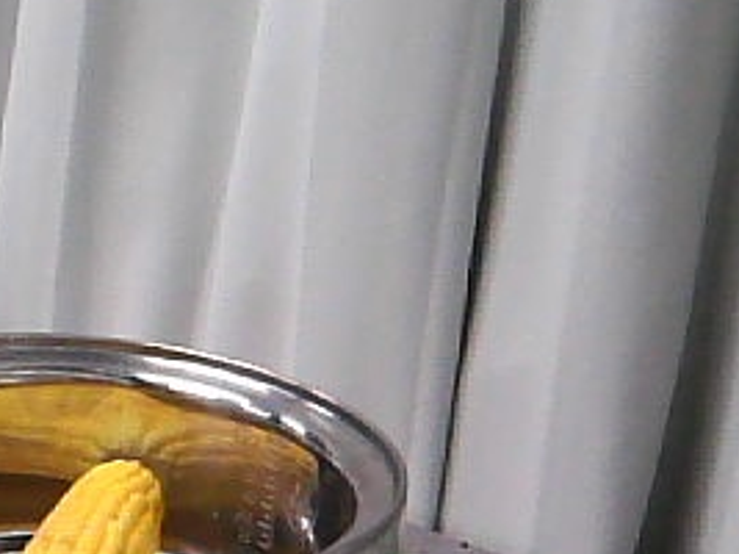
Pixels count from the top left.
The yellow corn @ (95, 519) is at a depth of 19.6 inches.
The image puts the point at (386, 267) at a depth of 30.6 inches.
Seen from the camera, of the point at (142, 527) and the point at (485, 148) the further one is the point at (485, 148).
